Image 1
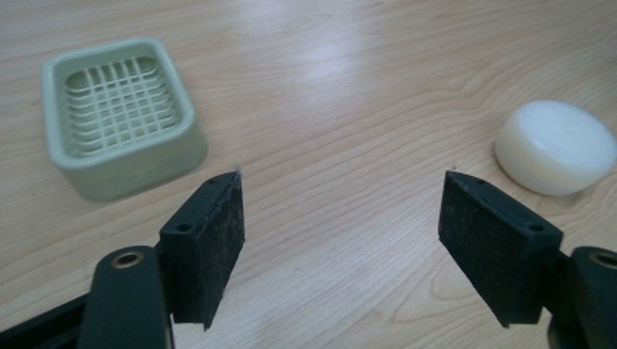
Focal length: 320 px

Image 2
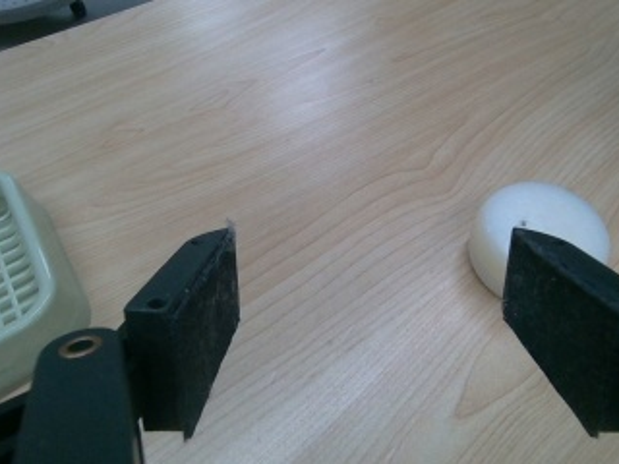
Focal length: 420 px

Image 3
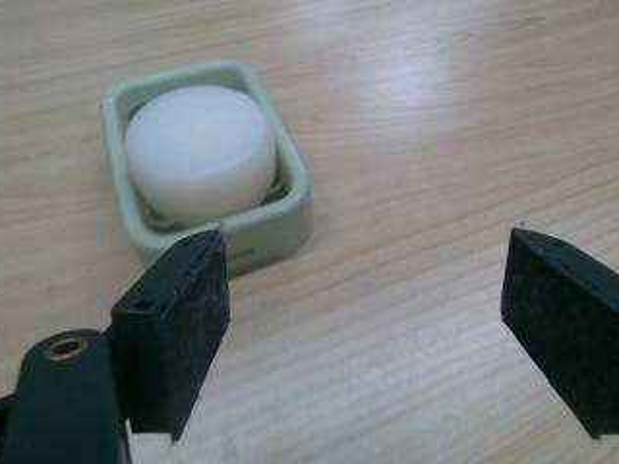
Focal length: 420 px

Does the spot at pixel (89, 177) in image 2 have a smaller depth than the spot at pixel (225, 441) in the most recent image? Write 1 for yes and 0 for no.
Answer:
0
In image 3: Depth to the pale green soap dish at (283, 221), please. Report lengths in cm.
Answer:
18.6
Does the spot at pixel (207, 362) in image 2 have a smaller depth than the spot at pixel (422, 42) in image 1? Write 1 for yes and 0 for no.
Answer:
1
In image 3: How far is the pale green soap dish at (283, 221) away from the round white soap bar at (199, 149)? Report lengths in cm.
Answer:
4.6
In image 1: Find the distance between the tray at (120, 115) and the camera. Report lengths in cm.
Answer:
21.7
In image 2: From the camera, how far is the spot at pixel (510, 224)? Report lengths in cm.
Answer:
20.6
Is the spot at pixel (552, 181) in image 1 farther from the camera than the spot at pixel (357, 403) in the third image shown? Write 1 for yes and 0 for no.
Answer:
1
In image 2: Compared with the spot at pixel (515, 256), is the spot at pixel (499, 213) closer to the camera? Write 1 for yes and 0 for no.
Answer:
0
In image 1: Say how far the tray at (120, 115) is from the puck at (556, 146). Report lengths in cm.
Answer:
28.9
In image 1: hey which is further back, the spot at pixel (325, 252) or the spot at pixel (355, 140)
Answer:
spot at pixel (355, 140)
